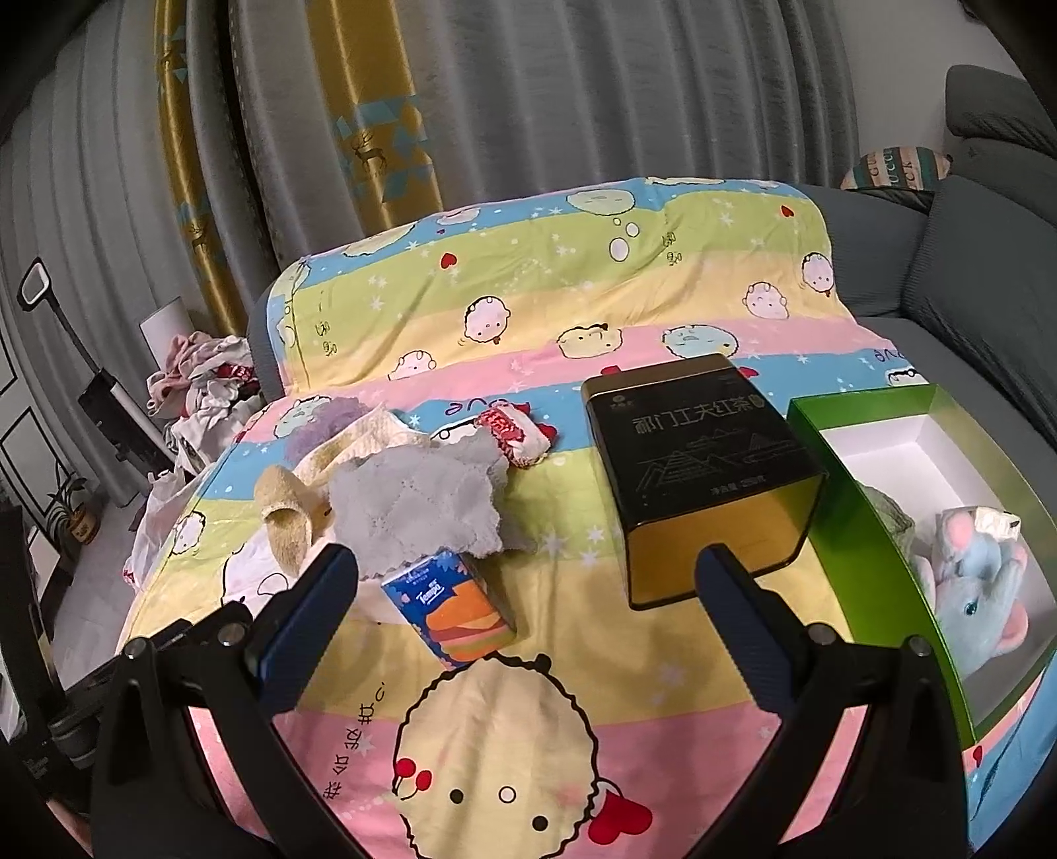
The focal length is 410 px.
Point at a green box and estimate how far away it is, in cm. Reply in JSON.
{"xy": [852, 522], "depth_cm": 17.9}
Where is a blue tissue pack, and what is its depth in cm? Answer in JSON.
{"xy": [456, 612], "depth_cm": 21.1}
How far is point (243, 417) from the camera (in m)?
0.615
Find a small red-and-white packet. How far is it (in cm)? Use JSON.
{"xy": [519, 435], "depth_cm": 34.7}
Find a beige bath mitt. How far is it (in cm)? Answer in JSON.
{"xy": [287, 516], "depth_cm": 25.0}
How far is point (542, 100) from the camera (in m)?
0.723
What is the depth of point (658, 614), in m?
0.228
